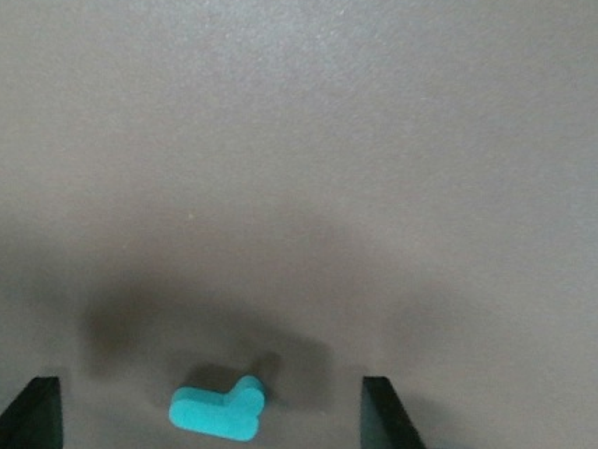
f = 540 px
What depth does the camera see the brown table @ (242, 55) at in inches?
5.5
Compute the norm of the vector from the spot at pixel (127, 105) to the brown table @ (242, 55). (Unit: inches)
1.3
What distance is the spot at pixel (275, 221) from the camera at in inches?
5.9
